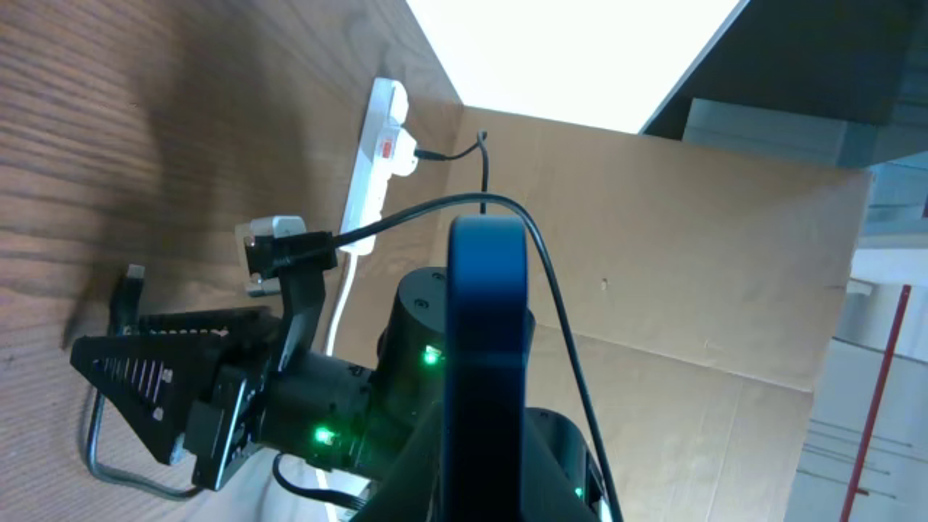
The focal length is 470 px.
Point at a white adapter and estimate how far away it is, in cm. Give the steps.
Pixel: (384, 158)
Edges: (356, 154), (413, 166)
Apparent span = √((413 - 356)² + (166 - 154)²) = 58 px
Physical span ≈ 6.6 cm
Distance = focal length × physical span / apparent span = 470 × 6.6 / 58 = 53.5 cm
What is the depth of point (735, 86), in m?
0.79
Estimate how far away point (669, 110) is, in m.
0.87
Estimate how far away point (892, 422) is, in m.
2.45
